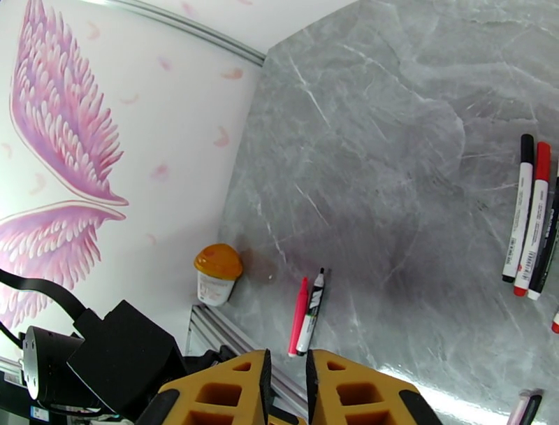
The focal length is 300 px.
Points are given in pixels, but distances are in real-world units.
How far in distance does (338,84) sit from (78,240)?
0.67 m

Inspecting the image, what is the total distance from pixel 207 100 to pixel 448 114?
24.31 inches

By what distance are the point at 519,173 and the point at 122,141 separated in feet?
2.48

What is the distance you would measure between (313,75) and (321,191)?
25.4 centimetres

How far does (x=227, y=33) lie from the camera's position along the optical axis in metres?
0.69

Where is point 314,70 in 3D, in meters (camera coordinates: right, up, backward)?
(0.053, 0.289, -0.543)

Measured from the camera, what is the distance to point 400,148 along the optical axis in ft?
1.15

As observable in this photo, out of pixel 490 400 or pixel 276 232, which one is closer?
pixel 490 400

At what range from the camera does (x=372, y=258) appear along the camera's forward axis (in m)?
0.35

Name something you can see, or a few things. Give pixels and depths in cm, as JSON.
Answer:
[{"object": "grey table", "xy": [390, 139], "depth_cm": 36.5}]

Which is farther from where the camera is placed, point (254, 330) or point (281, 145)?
point (281, 145)

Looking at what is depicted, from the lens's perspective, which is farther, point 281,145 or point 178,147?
point 178,147

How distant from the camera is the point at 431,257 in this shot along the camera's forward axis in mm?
289

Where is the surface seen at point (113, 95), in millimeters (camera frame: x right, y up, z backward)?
(-429, 292, -584)

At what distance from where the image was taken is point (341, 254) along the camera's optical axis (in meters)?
0.40

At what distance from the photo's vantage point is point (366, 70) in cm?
42.4

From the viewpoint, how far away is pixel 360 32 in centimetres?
45.1

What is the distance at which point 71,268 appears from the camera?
1.849ft
